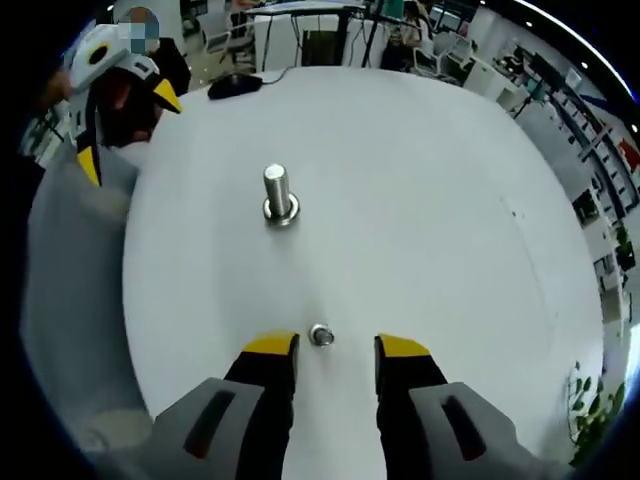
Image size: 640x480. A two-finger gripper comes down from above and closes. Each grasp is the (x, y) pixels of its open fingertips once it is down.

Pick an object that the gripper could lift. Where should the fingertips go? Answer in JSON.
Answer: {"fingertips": [[255, 200], [301, 191]]}

